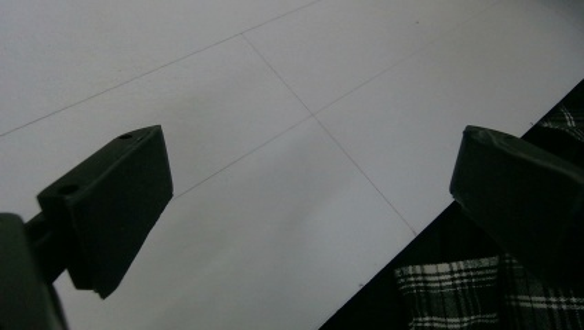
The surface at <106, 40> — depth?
21.9 centimetres

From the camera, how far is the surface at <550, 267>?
6.1 centimetres

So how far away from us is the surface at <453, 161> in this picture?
22.0 centimetres

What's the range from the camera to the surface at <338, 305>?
16.8 centimetres

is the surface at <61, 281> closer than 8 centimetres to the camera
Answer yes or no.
No

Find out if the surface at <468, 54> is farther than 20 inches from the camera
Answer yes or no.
No

